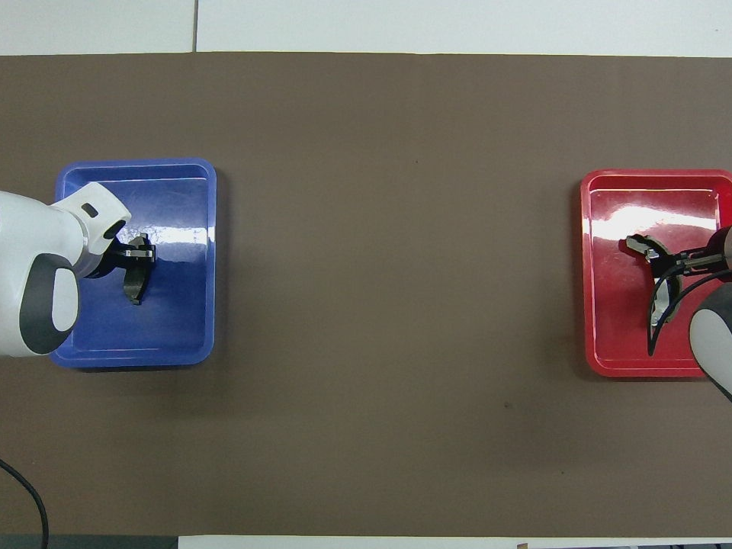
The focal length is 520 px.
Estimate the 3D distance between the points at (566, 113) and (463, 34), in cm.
22.6
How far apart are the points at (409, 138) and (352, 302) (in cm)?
29.4
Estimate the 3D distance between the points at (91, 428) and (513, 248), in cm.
73.5
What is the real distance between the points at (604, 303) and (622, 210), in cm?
16.3
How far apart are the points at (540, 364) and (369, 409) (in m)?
0.28
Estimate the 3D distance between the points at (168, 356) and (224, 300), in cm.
12.0
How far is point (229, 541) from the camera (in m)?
0.81
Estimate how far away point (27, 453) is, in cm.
82.6
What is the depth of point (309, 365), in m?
0.84
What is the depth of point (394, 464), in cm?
82.0
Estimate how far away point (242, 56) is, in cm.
89.4
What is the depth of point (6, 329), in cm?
53.0
